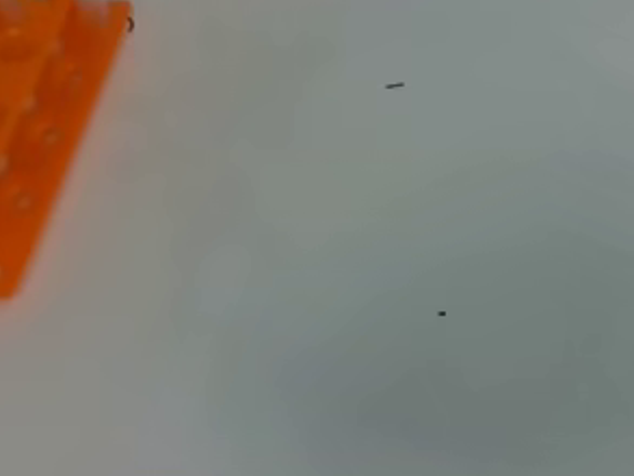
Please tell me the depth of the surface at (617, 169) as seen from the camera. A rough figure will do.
approx. 501 millimeters
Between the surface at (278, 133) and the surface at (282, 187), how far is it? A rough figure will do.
approx. 30 millimeters
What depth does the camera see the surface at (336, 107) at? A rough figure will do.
approx. 539 millimeters
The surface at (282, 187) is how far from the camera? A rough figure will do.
approx. 514 millimeters
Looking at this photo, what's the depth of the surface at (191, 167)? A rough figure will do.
approx. 525 millimeters
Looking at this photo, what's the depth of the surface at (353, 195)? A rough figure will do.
approx. 506 millimeters
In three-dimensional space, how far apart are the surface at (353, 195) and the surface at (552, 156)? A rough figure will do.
approx. 79 millimeters
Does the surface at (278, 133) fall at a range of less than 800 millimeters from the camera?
yes
